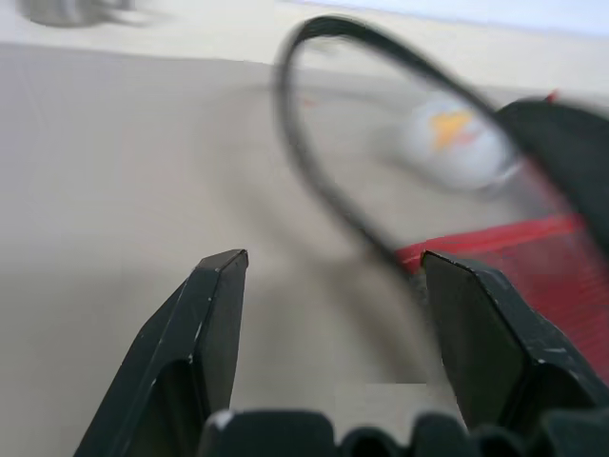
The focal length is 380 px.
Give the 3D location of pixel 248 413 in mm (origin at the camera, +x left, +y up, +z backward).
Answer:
(9, -28, -57)

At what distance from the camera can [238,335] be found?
8.5 centimetres

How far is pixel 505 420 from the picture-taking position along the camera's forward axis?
2.57 inches

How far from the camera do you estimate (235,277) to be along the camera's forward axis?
86 mm

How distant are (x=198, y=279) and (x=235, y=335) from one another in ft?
0.056

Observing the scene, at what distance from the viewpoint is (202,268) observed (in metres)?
0.078

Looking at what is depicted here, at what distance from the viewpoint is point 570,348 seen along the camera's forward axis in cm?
6.2

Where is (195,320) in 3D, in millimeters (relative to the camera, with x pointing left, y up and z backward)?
(19, -16, -66)

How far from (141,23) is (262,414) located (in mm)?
372

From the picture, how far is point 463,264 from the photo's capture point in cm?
8.1

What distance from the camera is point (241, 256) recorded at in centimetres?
9.2

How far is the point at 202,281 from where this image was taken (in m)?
0.074

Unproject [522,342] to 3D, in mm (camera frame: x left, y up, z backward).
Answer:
(-37, -19, -62)

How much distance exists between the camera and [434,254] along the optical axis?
9.6 cm
